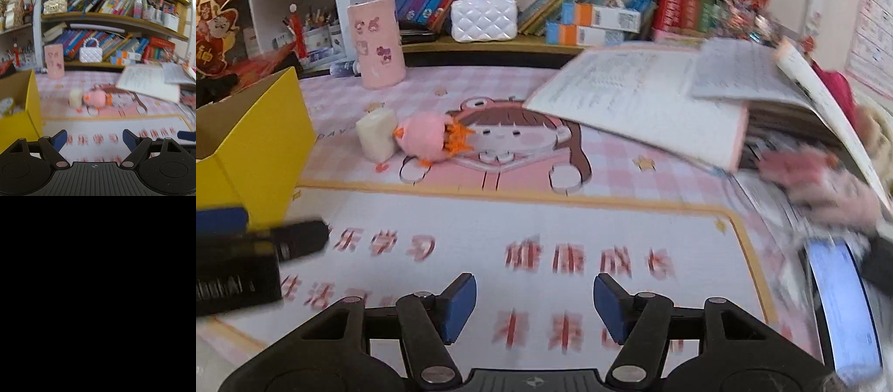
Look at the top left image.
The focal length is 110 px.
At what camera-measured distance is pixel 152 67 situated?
52.7 cm

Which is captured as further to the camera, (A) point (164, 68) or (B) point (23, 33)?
(B) point (23, 33)

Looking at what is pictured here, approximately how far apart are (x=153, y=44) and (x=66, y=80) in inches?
23.64

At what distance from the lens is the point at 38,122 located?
0.752 ft

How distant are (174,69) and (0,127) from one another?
69.3cm

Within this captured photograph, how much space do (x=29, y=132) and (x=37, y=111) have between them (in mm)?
96

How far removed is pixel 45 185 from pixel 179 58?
92.6 centimetres

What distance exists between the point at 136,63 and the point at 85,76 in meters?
0.333

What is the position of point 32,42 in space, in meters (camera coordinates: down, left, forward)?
(-0.428, 0.493, 0.681)

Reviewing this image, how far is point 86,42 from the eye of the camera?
58.0 cm

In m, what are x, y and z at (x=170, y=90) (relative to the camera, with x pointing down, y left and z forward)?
(-0.036, -0.313, 0.418)

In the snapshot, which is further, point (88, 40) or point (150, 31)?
point (150, 31)

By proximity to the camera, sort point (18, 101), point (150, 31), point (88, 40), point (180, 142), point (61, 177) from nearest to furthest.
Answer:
point (61, 177) → point (180, 142) → point (18, 101) → point (88, 40) → point (150, 31)

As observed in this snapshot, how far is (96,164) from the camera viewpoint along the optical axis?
5.8 centimetres

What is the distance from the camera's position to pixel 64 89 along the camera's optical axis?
442 mm

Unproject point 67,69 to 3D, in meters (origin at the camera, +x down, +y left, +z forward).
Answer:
(-0.168, 0.177, 0.634)

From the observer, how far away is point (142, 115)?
13.53 inches

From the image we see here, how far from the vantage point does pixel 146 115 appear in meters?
0.347

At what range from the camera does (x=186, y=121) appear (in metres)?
0.326

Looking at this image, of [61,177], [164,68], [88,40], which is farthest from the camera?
[88,40]

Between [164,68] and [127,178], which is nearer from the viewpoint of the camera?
[127,178]

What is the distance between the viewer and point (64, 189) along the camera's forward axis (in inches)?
1.49

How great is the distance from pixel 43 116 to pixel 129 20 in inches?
25.29
